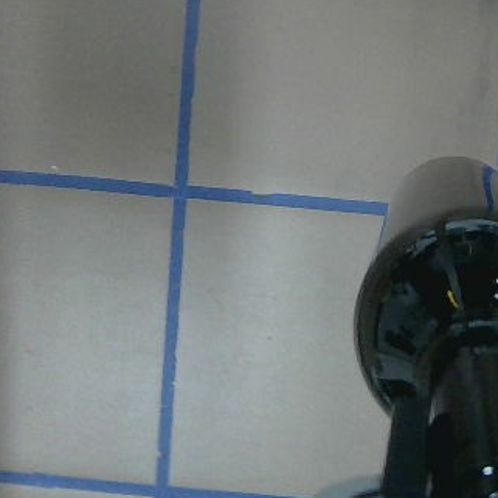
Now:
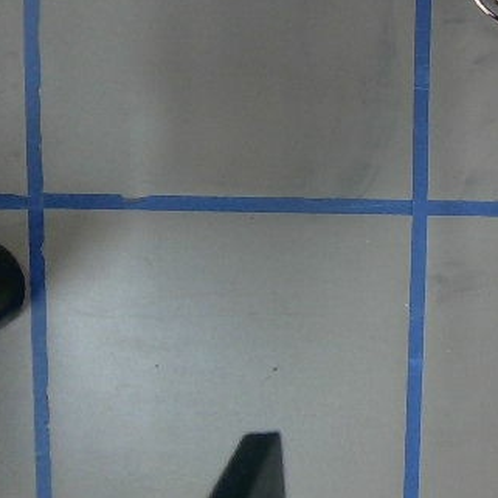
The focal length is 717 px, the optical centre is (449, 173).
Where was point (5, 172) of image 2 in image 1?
[157, 166]
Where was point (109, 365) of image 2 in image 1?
[228, 334]
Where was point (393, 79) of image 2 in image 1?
[485, 110]
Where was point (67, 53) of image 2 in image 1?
[218, 72]
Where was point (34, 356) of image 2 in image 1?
[167, 322]
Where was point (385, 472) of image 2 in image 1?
hidden
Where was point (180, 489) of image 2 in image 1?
[278, 446]
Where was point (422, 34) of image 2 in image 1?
out of view
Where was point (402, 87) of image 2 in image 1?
[492, 117]
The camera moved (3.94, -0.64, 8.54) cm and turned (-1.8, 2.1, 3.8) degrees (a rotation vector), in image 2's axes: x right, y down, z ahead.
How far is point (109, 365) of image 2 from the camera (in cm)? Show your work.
Same point in image 1: (228, 334)
Lens distortion: small
Corrected for the turn = (228, 334) rotated by (1.8, -2.1, -3.8) degrees = (211, 327)
Parallax in x = 211 - 109 = 102 px
Pixels from centre = 211 - 449 = -238 px
Depth = (focal length × move right - pixels from centre × move ahead) / parallax = (717 × 3.94 - (-238) × 8.54) / 102 = (2824.98 - (-2032.52)) / 102 = 4857.5 / 102 = 47.6 cm
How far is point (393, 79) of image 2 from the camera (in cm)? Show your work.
Same point in image 1: (485, 110)
Lens distortion: small
Corrected for the turn = (485, 110) rotated by (1.8, -2.1, -3.8) degrees = (454, 86)
Parallax in x = 454 - 393 = 61 px
Pixels from centre = 454 - 449 = 5 px
Depth = (focal length × move right - pixels from centre × move ahead) / parallax = (717 × 3.94 - 5 × 8.54) / 61 = (2824.98 - 42.7) / 61 = 2782.28 / 61 = 45.6 cm
